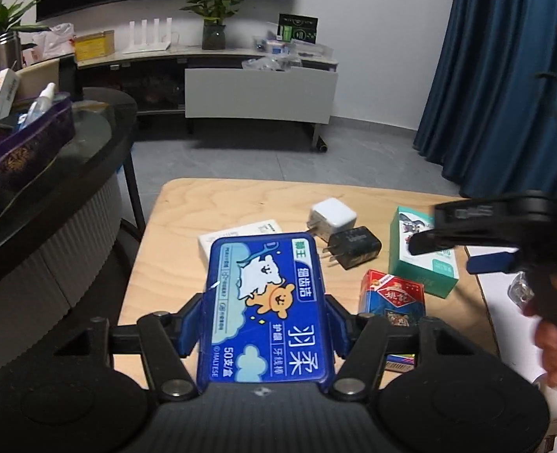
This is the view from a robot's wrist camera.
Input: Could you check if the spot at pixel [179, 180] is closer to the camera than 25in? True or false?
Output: true
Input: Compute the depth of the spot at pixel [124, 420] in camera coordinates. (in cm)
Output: 4.3cm
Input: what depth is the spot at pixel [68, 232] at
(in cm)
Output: 29.4cm
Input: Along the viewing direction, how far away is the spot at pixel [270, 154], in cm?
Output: 115.8cm
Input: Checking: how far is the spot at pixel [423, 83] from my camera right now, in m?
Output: 1.342m
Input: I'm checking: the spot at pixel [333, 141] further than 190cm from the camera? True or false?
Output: false
